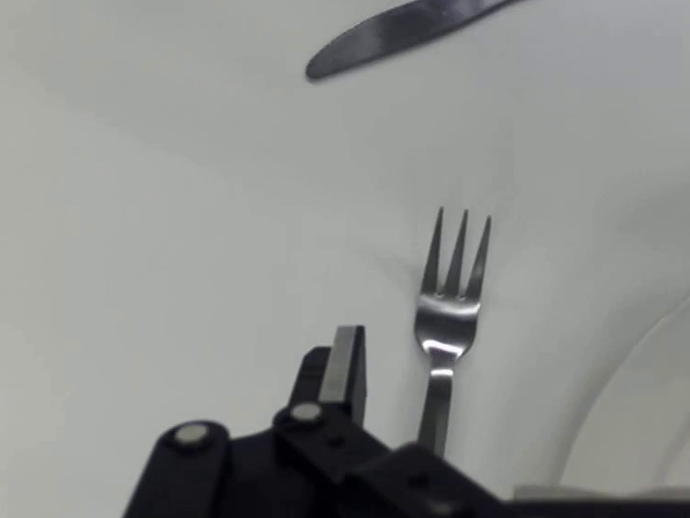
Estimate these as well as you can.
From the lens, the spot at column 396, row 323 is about 25 centimetres away.
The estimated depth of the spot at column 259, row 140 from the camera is 26 centimetres.
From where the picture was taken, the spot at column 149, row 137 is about 27 centimetres away.
